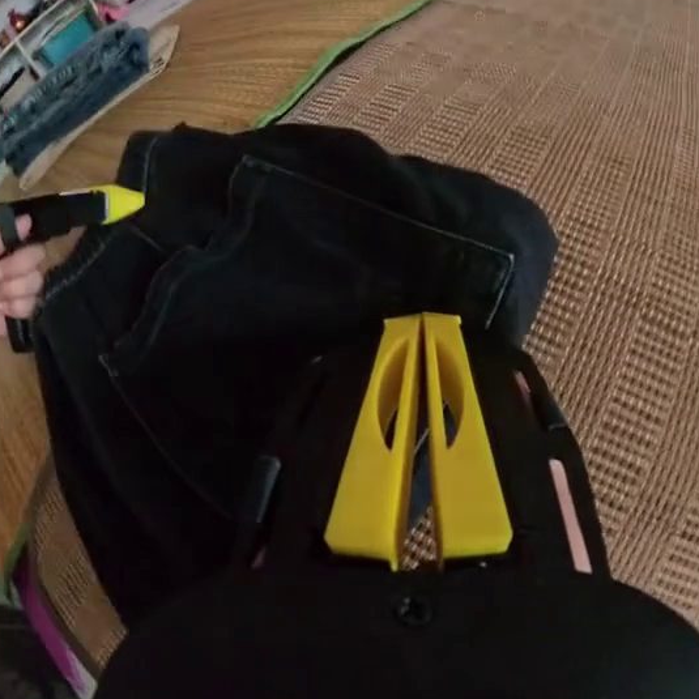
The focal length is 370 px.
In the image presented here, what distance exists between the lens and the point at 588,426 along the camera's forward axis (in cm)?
25.0

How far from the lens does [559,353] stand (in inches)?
10.78

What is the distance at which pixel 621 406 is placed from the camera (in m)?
0.24

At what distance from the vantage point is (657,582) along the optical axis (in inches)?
7.50

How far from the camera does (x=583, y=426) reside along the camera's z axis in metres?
0.25

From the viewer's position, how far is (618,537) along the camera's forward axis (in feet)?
0.71

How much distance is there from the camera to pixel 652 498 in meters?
0.21

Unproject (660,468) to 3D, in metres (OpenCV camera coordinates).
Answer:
(0.243, 0.103, 0.218)

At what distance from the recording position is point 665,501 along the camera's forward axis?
0.684ft

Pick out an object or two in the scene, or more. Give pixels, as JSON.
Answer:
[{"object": "woven straw mat", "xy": [682, 209]}]

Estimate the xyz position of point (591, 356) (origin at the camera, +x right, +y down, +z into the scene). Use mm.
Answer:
(201, 8, 265)
